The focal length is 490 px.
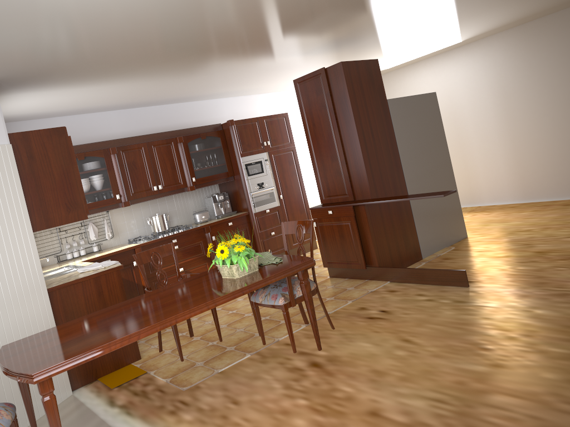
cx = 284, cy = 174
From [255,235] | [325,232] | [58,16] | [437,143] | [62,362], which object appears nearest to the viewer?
[62,362]

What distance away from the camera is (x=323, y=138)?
520 centimetres

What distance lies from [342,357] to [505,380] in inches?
42.1

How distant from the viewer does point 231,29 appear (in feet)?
12.5

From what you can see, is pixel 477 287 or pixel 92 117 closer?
pixel 477 287

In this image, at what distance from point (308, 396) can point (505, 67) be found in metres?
5.81

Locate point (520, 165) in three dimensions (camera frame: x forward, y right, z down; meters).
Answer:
(7.07, 3.39, -0.13)

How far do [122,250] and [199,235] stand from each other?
0.97 meters

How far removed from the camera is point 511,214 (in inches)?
257

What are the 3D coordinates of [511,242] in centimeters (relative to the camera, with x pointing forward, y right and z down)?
(515, 237, 72)

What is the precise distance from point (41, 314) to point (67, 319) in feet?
0.81

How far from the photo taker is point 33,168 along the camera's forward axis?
3.83 meters

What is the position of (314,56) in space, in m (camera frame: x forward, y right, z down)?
(5.64, 0.34, -1.35)

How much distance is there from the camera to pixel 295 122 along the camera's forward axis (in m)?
7.94

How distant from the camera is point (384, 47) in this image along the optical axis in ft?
19.9

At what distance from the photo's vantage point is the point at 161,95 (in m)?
5.87

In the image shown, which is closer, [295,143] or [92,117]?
[92,117]

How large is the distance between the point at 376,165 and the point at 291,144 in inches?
90.0

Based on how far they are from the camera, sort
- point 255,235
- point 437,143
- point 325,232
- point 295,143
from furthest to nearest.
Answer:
point 295,143 > point 255,235 > point 437,143 > point 325,232

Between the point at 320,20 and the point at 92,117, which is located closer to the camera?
the point at 320,20

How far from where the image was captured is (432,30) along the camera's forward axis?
5667 mm

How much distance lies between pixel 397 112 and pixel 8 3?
151 inches

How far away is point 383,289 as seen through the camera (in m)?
4.55
